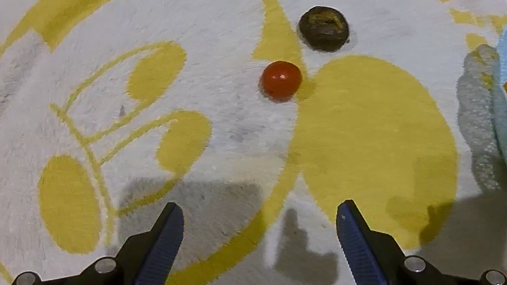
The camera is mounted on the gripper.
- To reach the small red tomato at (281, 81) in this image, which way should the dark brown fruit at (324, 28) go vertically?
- down
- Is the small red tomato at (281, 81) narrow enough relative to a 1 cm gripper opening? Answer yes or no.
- no
